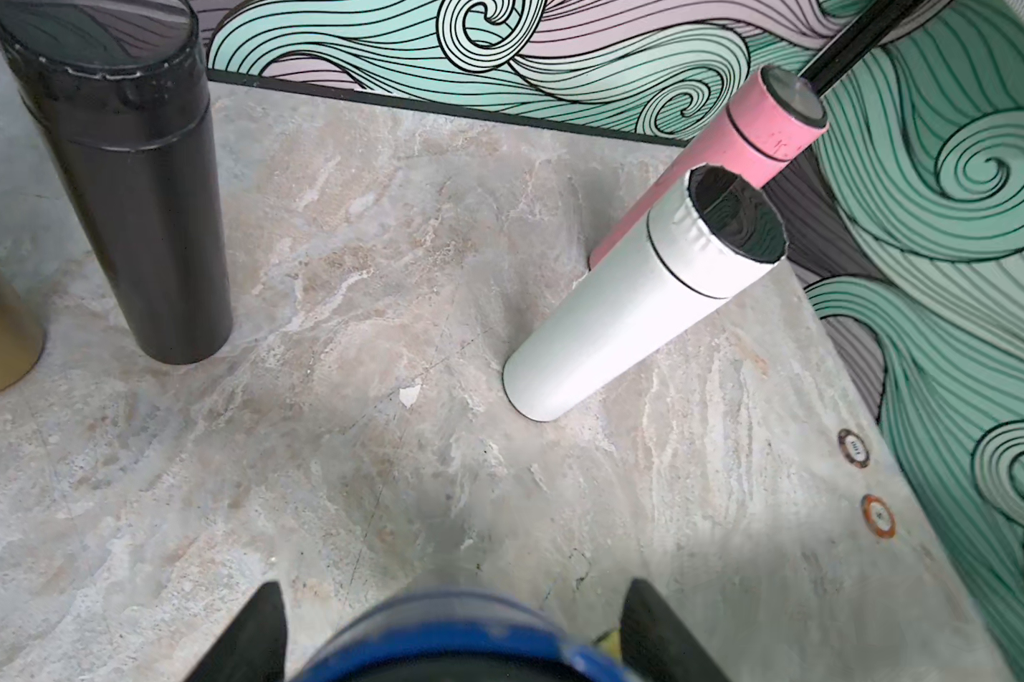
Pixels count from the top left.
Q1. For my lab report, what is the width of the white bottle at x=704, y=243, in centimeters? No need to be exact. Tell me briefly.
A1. Width-wise, the white bottle at x=704, y=243 comes in at 6 centimeters.

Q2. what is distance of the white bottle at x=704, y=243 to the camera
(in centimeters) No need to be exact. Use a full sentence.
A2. The white bottle at x=704, y=243 is at a depth of 24 centimeters.

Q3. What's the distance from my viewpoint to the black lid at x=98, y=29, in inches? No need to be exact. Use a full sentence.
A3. In camera coordinates, the black lid at x=98, y=29 has a depth of 7 inches.

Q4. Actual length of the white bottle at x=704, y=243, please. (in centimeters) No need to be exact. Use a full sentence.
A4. Lengthwise, the white bottle at x=704, y=243 comes in at around 23 centimeters.

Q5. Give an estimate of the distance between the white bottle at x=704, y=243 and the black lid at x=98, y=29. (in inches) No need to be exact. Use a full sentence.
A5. Taking depth into account, the white bottle at x=704, y=243 and the black lid at x=98, y=29 are 10 inches apart.

